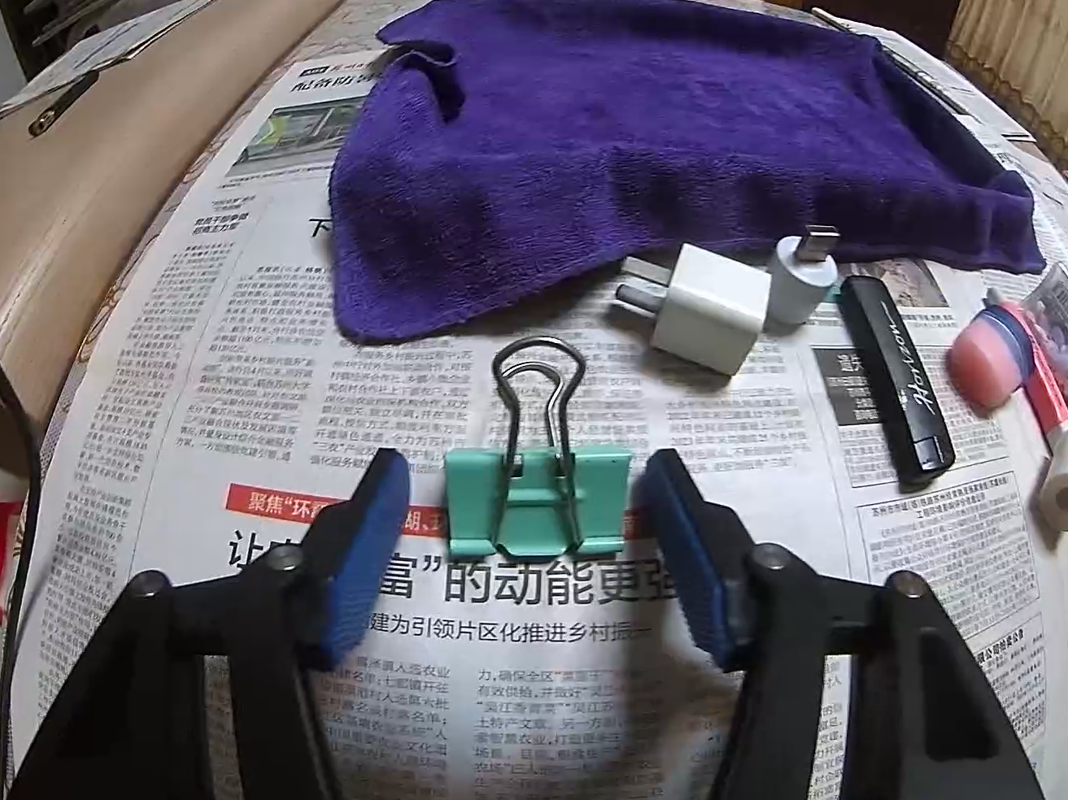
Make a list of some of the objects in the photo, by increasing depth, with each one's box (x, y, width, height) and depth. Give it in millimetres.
1. green binder clip: [444, 337, 187, 222], 108 mm
2. white power adapter: [616, 244, 154, 132], 127 mm

